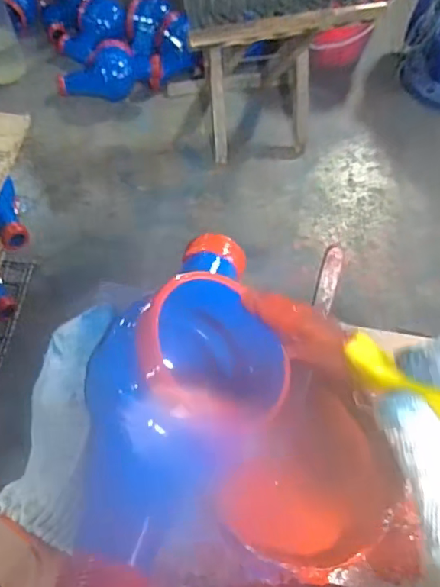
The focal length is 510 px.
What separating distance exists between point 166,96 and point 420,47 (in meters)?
0.513

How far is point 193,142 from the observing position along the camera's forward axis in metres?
1.043

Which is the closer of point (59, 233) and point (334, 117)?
point (59, 233)

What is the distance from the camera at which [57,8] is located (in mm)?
1144

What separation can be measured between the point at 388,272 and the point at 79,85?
0.691m

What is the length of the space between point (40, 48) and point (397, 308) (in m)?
0.946

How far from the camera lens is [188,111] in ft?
3.559

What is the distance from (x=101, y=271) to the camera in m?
0.864

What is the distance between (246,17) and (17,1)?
586mm

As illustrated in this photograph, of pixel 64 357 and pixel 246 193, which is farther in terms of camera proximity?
pixel 246 193

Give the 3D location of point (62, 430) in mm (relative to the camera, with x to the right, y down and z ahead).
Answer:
(-81, 70, 246)

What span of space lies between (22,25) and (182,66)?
1.184 feet

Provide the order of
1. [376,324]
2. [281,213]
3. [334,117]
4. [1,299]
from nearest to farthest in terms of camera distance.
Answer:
[1,299], [376,324], [281,213], [334,117]

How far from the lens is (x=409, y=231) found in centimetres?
97.0

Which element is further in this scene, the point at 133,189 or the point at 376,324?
the point at 133,189

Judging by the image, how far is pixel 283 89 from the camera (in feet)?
3.687

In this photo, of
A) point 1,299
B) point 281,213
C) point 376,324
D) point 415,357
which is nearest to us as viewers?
point 415,357

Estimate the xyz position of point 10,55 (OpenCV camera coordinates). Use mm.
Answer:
(-435, -487, 1072)

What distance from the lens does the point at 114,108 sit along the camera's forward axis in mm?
1072

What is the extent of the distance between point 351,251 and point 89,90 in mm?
601

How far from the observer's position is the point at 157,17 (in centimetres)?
109.8

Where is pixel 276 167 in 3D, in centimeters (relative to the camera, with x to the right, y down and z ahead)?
(10.2, -23.5, 101.6)

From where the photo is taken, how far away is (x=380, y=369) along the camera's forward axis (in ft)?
0.724
